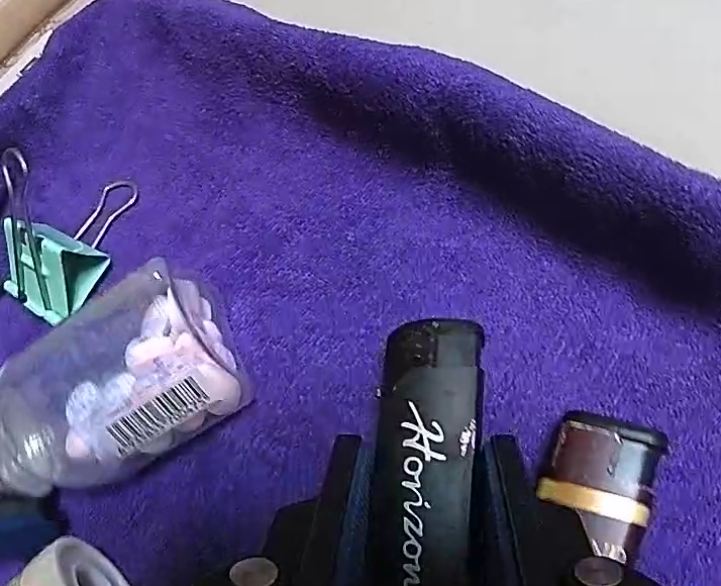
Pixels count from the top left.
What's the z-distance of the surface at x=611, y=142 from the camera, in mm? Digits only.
119
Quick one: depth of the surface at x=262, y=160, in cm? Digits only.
19
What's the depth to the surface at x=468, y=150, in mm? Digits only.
144
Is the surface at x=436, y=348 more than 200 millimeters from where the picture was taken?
No.
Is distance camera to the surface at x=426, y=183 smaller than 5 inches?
No.
